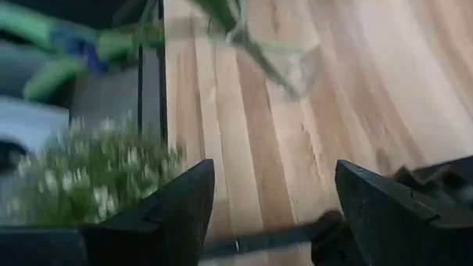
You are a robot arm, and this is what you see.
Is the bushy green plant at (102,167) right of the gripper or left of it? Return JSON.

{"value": "left"}

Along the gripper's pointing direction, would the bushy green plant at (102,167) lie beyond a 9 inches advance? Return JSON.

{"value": false}

